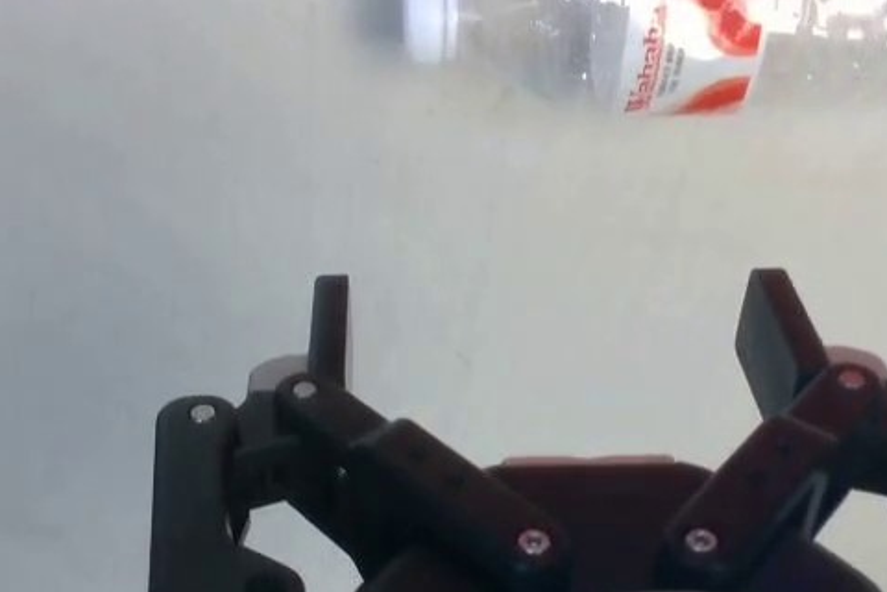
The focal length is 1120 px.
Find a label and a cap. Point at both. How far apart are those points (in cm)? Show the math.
Label: pixel (693, 50), depth: about 38.2 cm
Cap: pixel (438, 41), depth: about 39.3 cm
Offset across the image: about 8.6 cm
Depth offset = 39.3 - 38.2 = 1.1 cm
Distance = sqrt(offset across the image^2 + depth offset^2) = sqrt(8.6^2 + 1.1^2) = 8.7 cm
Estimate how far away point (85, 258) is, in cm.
49.8
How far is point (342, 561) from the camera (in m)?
0.638
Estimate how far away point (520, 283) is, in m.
0.517
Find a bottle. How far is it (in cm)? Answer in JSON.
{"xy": [627, 50], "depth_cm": 38.1}
